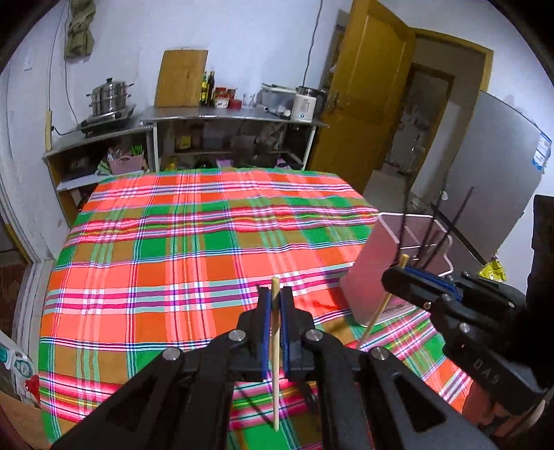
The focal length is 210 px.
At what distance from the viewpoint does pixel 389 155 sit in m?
3.04

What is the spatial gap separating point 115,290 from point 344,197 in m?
0.55

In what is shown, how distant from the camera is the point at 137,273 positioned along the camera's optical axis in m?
0.27

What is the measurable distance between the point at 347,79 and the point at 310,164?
0.76m

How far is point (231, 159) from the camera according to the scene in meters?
1.45

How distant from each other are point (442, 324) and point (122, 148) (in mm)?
1366

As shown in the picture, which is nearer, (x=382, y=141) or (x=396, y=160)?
(x=382, y=141)

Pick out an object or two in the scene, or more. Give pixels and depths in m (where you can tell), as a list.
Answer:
- steel counter (225, 113): 1.075 m
- pale wooden chopstick (276, 363)
- yellow door (363, 104): 1.343 m
- grey fridge (491, 166)

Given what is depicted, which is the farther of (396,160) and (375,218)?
(396,160)

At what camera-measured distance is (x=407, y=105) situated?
2459 mm

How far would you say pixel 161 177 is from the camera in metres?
0.47

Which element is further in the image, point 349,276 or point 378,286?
point 349,276

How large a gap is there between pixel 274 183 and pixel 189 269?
336 millimetres

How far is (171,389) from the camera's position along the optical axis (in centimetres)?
5.0

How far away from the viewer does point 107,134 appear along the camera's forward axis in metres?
0.74

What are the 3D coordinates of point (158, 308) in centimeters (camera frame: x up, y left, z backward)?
(-9.1, 15.0, -23.8)

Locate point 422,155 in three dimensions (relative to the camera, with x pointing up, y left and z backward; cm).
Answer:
(116.7, -209.1, -230.1)

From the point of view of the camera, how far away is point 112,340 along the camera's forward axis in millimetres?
186
